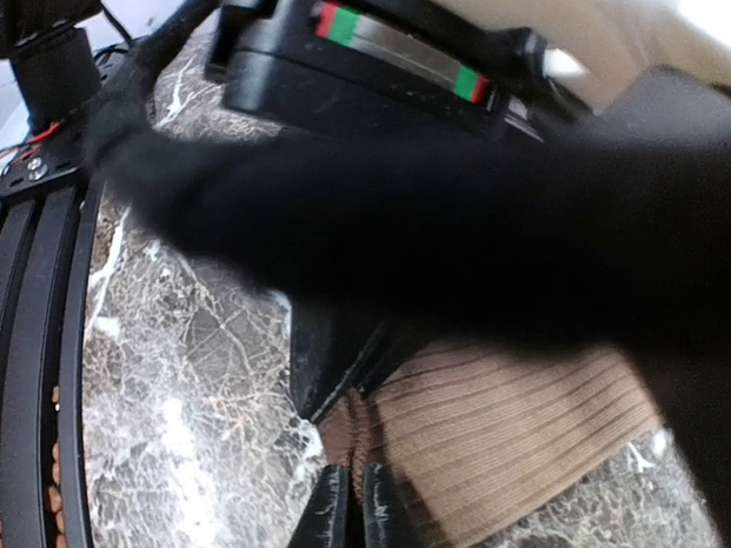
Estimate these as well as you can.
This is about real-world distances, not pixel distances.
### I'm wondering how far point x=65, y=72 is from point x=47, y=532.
~10.6 inches

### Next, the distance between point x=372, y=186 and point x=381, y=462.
~3.2 inches

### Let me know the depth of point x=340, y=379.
~3.9 inches

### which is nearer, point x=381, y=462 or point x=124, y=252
Point x=381, y=462

